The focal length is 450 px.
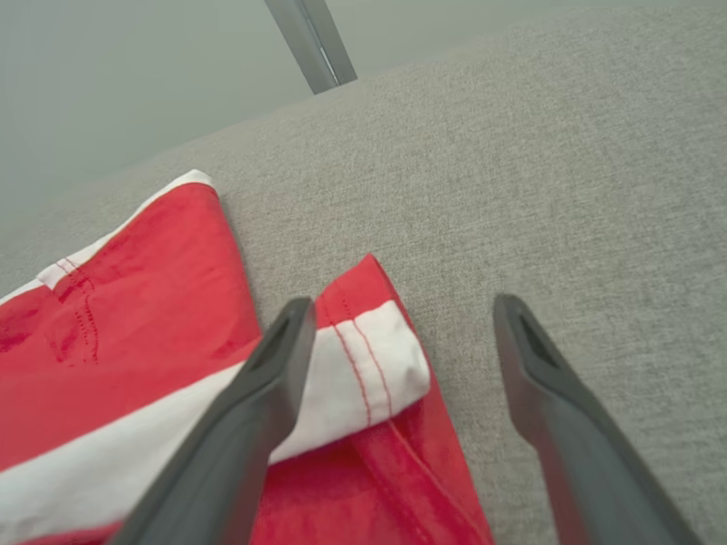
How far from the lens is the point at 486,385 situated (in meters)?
0.128

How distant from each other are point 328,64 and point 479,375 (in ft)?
2.061

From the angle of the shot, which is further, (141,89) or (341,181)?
(141,89)

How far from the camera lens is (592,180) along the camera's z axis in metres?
0.162

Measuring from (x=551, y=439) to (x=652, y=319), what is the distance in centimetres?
7.2

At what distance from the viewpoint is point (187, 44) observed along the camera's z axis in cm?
64.2

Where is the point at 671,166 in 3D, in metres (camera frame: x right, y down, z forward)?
(0.109, -0.038, 0.153)

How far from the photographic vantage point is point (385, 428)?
0.111 meters

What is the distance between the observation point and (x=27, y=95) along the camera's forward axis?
2.337ft

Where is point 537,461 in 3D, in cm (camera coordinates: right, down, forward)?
(4.4, 4.8, 11.1)

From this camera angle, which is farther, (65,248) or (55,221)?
(55,221)

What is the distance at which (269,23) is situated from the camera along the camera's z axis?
616mm

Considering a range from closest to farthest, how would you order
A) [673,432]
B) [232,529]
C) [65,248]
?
1. [232,529]
2. [673,432]
3. [65,248]

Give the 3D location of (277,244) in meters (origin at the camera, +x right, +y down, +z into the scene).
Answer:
(-0.039, -0.013, 0.212)

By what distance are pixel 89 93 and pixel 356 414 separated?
792 millimetres

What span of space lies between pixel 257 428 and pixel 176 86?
734 millimetres

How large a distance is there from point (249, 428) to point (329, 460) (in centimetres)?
6.0

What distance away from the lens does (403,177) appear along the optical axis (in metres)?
0.208

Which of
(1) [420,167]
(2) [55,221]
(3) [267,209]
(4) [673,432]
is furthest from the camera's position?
(2) [55,221]

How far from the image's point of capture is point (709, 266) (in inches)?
4.88

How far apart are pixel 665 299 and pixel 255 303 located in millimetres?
147

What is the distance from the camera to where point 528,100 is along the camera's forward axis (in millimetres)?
214
